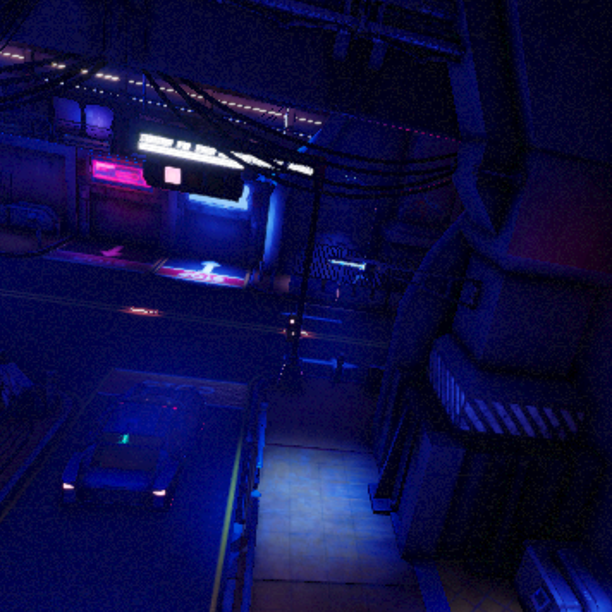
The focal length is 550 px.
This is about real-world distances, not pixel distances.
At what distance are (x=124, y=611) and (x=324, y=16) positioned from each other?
1037 cm

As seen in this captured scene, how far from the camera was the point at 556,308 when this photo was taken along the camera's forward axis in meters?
10.4

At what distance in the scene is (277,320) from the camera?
84.0ft

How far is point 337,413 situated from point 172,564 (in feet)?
25.2

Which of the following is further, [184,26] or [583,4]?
[184,26]

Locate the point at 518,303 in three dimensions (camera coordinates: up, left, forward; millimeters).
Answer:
(24, -4151, 10316)

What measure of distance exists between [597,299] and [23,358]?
1658 cm

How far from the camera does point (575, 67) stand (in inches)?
347

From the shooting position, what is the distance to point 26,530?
431 inches

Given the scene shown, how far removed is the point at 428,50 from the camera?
1057 cm

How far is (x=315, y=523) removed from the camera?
1170 centimetres

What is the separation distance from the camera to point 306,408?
17.1 m

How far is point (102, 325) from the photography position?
21.8 metres

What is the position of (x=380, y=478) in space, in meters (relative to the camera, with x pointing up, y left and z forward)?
(-4.14, -1.80, 12.54)

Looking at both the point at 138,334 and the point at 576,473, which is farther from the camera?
the point at 138,334

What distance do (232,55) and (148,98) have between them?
26547 mm

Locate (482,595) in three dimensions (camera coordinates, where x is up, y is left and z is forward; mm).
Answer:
(-5835, -3537, 10019)

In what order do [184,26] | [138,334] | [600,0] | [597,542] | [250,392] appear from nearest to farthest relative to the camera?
[600,0] → [597,542] → [184,26] → [250,392] → [138,334]

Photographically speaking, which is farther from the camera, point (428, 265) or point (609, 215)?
point (428, 265)

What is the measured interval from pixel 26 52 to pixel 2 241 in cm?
1297

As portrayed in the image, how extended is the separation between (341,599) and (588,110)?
9.58 meters

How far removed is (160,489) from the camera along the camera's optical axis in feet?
34.6

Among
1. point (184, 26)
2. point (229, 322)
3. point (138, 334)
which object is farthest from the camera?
point (229, 322)
